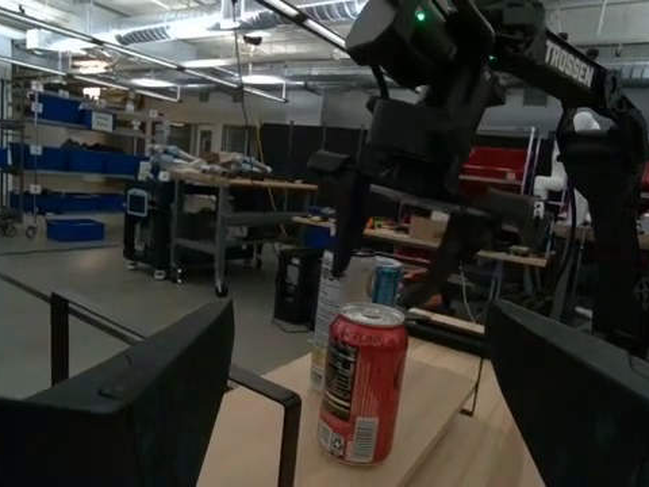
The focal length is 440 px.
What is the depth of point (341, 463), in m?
0.356
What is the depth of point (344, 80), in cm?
490.3
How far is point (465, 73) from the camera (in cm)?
33.0
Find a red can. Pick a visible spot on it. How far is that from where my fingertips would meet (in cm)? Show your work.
Where the fingertips would meet: pixel (371, 324), depth ≈ 11.0 cm
Red can: pixel (365, 352), depth ≈ 33.4 cm
Forward = object depth - fingertip depth = 33.4 - 11.0 = 22.4 cm
Right of the fingertips ≈ 1.6 cm
Down from the fingertips ≈ 6.1 cm
Straight-line distance = √(forward² + right² + down²) = √(22.4² + 1.6² + 6.1²) = 23.3 cm
